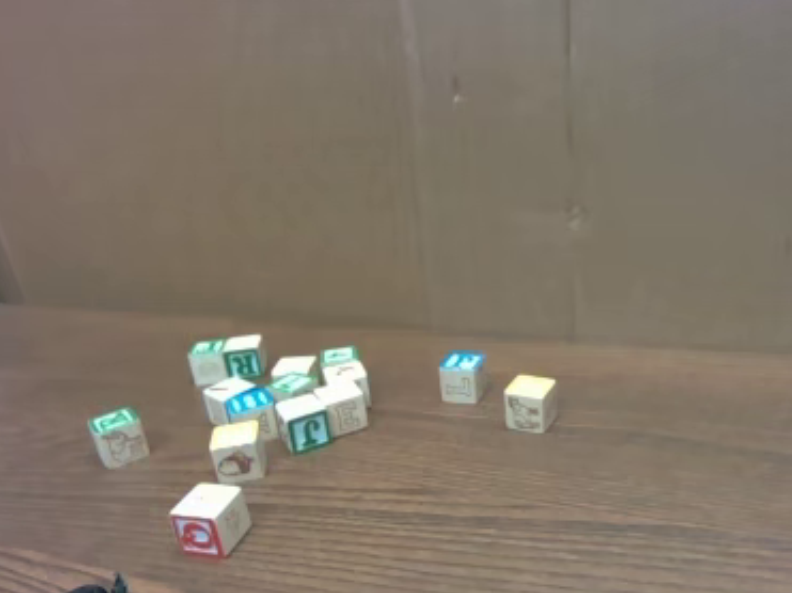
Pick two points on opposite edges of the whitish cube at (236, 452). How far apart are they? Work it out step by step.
Physical size ≈ 3.8 cm
Edge pixels: (231, 426), (243, 480)
Size in the image = √((243 − 231)² + (480 − 426)²) = 55 px
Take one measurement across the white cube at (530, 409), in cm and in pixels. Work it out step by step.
Physical size ≈ 4.0 cm
Edge pixels: (530, 376), (530, 431)
Size in the image = 431 − 376 = 55 px
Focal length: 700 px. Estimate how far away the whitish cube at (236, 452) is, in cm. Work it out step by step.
Depth = focal length × physical size / size in the image = 700 × 3.8 / 55 = 48.4 cm
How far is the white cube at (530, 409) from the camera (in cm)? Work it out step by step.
Depth = focal length × physical size / size in the image = 700 × 4.0 / 55 = 50.9 cm
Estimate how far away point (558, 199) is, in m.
0.602
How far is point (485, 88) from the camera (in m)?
0.583
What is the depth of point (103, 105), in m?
0.745
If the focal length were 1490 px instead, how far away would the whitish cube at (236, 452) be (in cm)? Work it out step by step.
Depth = focal length × physical size / size in the image = 1490 × 3.8 / 55 = 102.9 cm
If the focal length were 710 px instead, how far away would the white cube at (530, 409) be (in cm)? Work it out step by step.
Depth = focal length × physical size / size in the image = 710 × 4.0 / 55 = 51.6 cm
